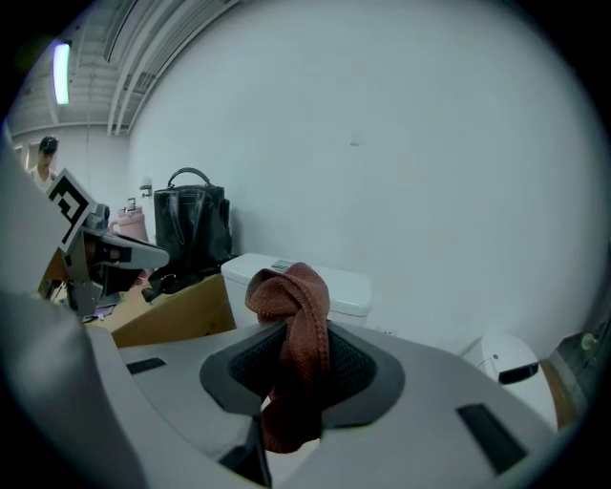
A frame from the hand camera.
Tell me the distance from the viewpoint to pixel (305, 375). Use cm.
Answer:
Its depth is about 7.8 cm.
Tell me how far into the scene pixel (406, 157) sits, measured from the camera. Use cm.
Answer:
Looks like 29.3 cm.
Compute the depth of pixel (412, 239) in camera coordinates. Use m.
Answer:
Approximately 0.338 m.
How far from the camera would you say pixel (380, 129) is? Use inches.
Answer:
It's about 11.7 in away.
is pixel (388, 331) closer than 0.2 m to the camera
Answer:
no
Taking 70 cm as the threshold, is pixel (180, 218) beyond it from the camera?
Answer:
no
